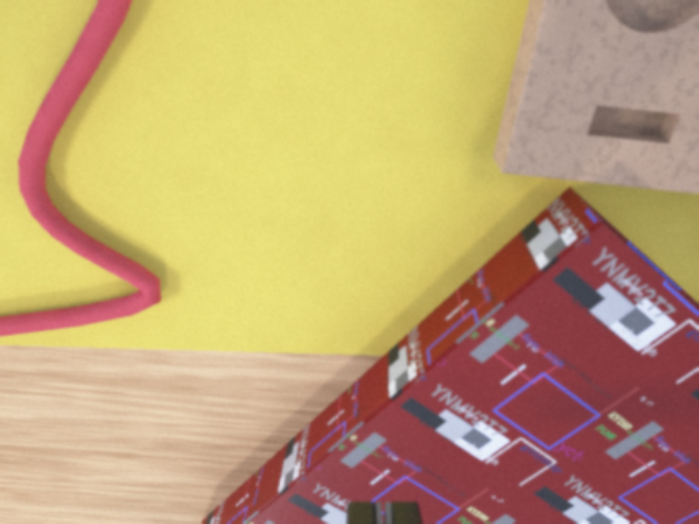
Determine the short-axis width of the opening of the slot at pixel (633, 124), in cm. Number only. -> 0.7
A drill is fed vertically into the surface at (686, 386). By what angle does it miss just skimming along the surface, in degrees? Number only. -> 90
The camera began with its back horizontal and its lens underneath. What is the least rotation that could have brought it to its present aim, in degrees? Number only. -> 29
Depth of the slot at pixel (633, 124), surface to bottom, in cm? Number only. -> 0.6
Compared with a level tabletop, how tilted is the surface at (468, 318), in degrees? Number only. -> 89
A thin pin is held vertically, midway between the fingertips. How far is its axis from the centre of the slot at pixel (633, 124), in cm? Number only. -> 10.1
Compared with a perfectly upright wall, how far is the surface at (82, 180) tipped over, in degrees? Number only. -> 90
